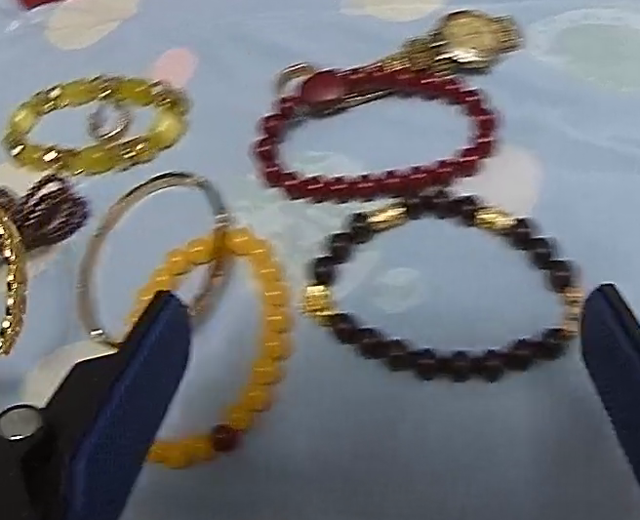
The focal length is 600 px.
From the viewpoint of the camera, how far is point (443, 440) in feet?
0.47

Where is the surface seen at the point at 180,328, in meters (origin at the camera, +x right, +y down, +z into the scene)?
(-0.026, 0.013, 0.112)

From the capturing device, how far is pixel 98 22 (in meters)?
0.24

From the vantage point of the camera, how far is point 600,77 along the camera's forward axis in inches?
6.62

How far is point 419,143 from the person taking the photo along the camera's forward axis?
6.99 inches

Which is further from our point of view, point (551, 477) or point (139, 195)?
point (139, 195)

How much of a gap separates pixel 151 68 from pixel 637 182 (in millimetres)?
179

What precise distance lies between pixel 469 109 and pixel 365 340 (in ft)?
0.25

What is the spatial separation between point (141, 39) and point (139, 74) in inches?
0.80

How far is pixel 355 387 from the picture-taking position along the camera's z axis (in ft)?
0.51

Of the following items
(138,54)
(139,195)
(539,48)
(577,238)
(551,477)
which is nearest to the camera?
(551,477)

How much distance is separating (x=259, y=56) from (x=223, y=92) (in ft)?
0.06

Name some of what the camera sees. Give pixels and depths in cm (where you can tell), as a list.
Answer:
- black bead bracelet (440, 291)
- gold watch (469, 37): 18.1 cm
- red bead bracelet (372, 135)
- orange bead bracelet (265, 336)

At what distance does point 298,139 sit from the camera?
0.19 m

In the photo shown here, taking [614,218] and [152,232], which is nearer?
[614,218]

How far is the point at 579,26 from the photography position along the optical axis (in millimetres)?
177

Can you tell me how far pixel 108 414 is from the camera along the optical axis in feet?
0.28

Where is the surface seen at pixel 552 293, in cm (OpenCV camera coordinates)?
(6.0, 1.0, 14.9)
